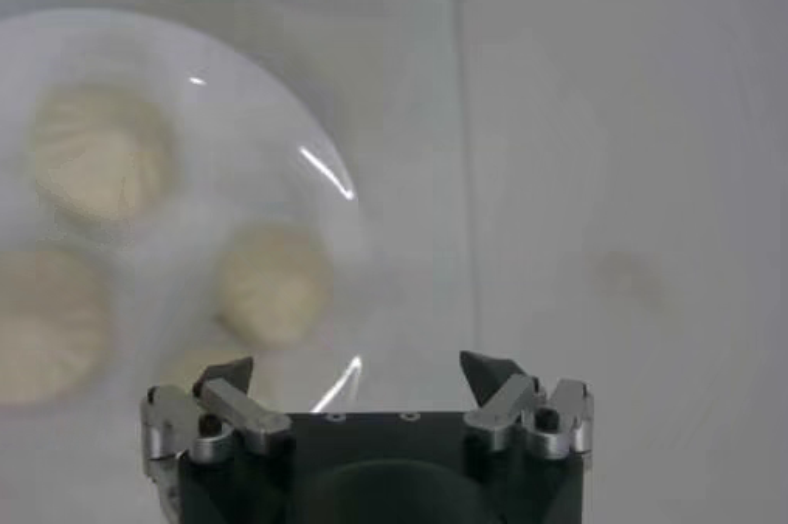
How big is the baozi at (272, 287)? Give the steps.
True size ~ 8.7 cm
Opposite edges: (268, 347), (278, 223)
Size in the image = sqrt((278 - 268)**2 + (347 - 223)**2) = 124 px
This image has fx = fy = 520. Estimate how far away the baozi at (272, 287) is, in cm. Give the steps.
Distance = focal length * true size / size in the image = 520 * 8.7 / 124 = 36.5 cm
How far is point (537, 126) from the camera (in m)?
0.446
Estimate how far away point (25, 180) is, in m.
0.279
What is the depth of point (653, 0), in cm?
36.8
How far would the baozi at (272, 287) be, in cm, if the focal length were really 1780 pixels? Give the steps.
Distance = focal length * true size / size in the image = 1780 * 8.7 / 124 = 124.9 cm
